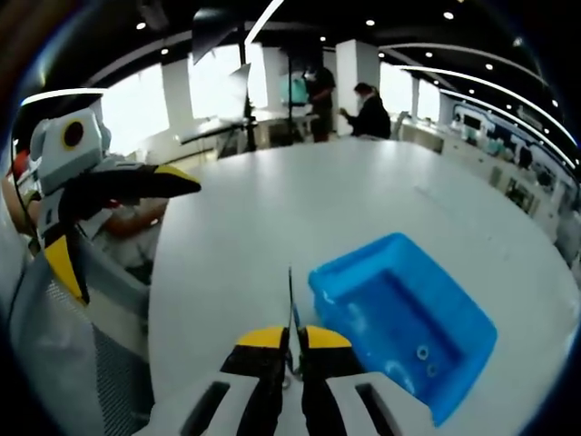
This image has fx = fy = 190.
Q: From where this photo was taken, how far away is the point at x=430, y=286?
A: Roughly 157 millimeters from the viewpoint.
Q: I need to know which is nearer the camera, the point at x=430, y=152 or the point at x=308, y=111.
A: Should be the point at x=430, y=152.
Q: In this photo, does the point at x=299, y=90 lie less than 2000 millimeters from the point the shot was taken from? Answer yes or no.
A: Yes.
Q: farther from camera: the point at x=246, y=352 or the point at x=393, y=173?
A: Probably the point at x=393, y=173.
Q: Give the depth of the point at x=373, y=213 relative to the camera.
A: I'd estimate 321 millimeters.
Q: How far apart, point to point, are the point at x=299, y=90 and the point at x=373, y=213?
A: The distance is about 1698 millimeters.
